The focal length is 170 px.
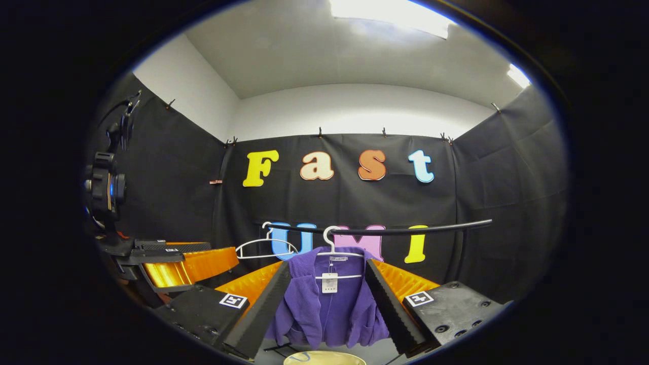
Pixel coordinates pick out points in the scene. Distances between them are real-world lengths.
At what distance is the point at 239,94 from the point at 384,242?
254.2 centimetres

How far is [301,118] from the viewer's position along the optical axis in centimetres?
153.8

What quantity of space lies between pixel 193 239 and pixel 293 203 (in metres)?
0.806

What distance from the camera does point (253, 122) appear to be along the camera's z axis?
1.585 meters

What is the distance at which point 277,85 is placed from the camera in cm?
165.9

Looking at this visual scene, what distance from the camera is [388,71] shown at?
143.4 centimetres

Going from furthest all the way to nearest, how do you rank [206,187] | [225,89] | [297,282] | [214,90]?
[225,89] > [214,90] > [206,187] > [297,282]

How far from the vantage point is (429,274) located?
779 millimetres

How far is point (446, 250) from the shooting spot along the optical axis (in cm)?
81.5

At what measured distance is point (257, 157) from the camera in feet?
3.639

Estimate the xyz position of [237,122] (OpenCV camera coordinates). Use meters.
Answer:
(-1.066, -0.874, 1.615)

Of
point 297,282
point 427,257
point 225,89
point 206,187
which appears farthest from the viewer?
point 225,89

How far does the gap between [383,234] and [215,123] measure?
1.952m

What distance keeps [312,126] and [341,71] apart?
97.4cm

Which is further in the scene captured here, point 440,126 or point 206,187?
point 440,126

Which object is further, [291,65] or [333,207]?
[291,65]

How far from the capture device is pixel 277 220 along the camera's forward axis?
982mm

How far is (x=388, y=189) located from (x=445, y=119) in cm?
157.3

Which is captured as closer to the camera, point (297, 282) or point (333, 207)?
point (297, 282)

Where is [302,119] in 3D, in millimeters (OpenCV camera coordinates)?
(-232, -787, 1535)

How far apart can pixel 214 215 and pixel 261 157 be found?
1.984 ft

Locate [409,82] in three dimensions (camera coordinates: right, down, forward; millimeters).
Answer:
(1172, -1638, 1564)

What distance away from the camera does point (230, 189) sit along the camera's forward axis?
41.35 inches
